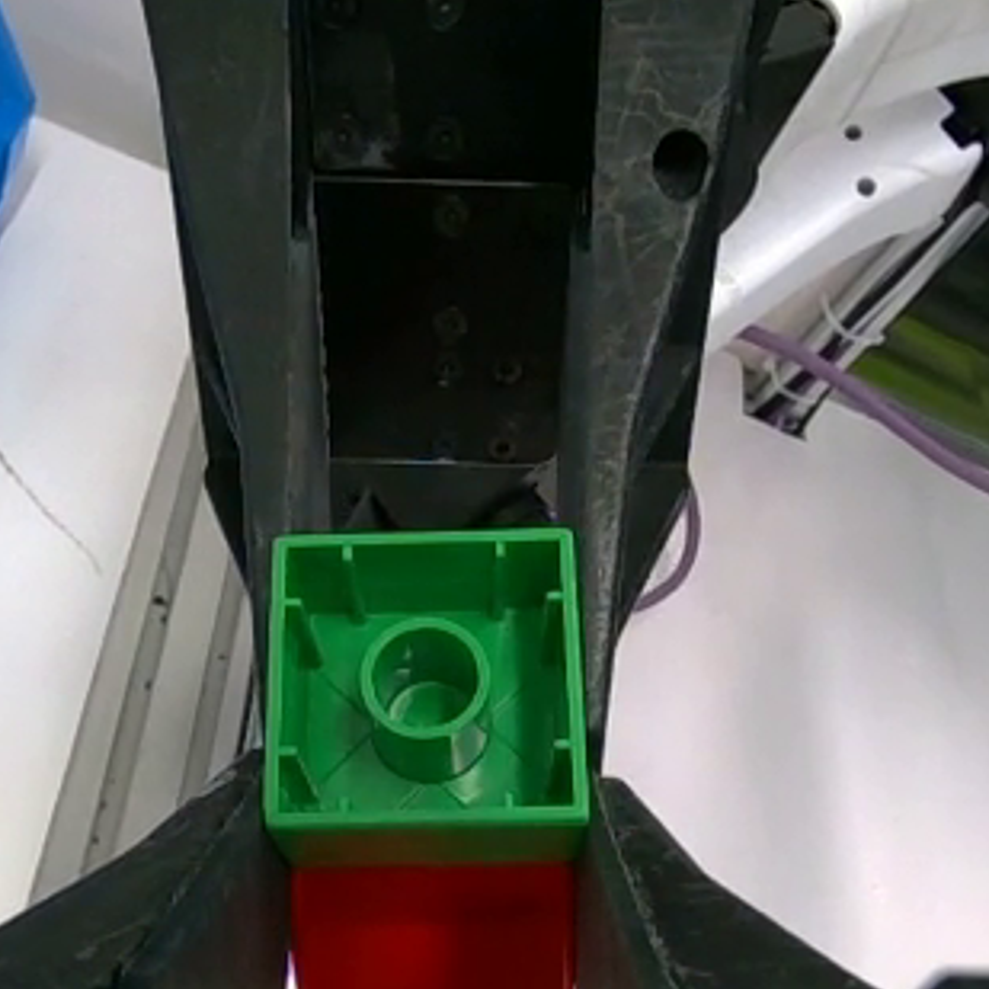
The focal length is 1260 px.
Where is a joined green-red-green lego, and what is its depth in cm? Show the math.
Pixel: (424, 731)
Opposite edges: (420, 535), (429, 862)
Apparent size = √((429 − 420)² + (862 − 535)²) = 327 px
Physical size ≈ 3.5 cm
Depth = focal length × physical size / apparent size = 1260 × 3.5 / 327 = 13.5 cm
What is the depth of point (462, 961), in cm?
14.5
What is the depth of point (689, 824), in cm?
59.6
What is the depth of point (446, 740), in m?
0.132
